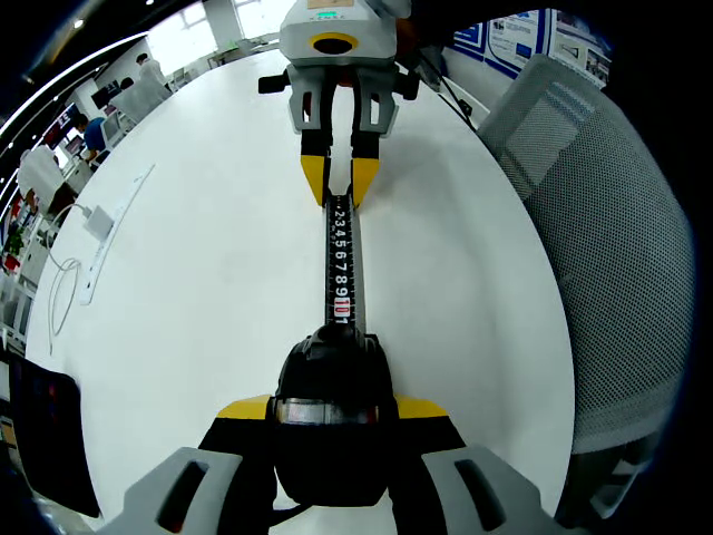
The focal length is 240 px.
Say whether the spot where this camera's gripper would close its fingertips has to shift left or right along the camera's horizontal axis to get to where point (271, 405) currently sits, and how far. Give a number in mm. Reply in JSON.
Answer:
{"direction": "left", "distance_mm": 34}

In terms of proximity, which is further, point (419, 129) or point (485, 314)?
point (419, 129)

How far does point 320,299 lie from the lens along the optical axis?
6.88 inches

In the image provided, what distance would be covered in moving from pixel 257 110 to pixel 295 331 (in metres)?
0.426

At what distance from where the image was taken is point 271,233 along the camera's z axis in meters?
0.205

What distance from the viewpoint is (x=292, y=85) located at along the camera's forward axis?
0.468ft

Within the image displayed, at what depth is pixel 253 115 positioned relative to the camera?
1.107 feet

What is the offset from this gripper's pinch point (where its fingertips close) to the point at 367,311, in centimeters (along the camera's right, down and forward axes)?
(1.4, -3.8, 5.3)

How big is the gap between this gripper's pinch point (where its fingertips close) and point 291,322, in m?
0.074

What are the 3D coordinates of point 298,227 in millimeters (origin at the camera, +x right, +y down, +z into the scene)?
(-40, -49, 205)

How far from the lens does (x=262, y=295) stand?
0.590 feet

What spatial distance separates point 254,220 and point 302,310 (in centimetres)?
10.7

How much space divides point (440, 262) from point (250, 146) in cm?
29.4

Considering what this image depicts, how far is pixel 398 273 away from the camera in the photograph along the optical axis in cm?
17.9

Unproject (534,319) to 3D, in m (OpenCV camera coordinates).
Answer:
(0.163, 0.031, 0.151)

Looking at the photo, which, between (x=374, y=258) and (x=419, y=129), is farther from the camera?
(x=419, y=129)

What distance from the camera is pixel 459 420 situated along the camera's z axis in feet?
0.424

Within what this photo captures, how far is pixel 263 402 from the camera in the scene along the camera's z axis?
0.296ft

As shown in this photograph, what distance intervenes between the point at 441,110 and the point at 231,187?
356mm

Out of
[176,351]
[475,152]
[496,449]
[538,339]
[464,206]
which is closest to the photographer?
[496,449]

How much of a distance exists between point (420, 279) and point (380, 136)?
0.118 m

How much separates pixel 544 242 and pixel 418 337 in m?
0.187

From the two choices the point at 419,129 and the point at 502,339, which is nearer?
the point at 502,339

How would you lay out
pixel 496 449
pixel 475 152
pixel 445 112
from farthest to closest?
pixel 445 112 → pixel 475 152 → pixel 496 449

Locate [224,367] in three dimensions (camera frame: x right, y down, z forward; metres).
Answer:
(-0.090, 0.065, 0.157)

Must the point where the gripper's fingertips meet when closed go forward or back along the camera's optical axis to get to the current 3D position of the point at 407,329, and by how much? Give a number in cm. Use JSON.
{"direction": "forward", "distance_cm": 4.5}

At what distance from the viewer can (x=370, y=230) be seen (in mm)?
198
